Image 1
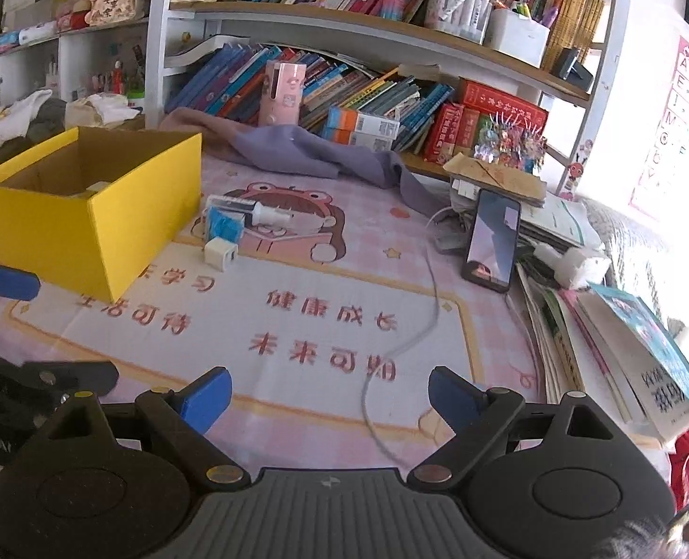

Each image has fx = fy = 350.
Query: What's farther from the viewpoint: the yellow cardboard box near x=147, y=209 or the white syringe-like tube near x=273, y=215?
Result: the white syringe-like tube
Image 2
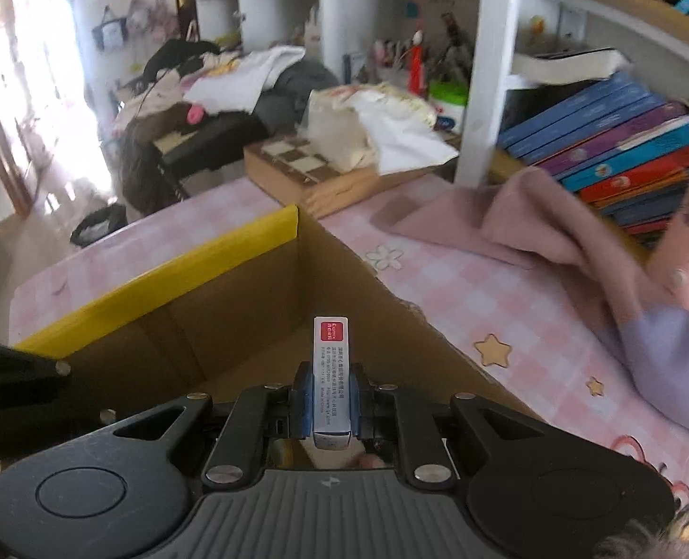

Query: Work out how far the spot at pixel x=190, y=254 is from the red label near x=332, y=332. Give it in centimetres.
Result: about 9.7 cm
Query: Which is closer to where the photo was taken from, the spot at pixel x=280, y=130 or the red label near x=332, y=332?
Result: the red label near x=332, y=332
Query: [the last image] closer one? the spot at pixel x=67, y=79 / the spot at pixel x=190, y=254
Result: the spot at pixel x=190, y=254
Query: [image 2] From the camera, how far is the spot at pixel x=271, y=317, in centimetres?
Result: about 24.9 cm
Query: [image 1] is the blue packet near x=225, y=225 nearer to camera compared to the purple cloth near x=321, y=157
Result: yes
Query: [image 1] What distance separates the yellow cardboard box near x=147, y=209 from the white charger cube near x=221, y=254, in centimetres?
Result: about 9.6 cm
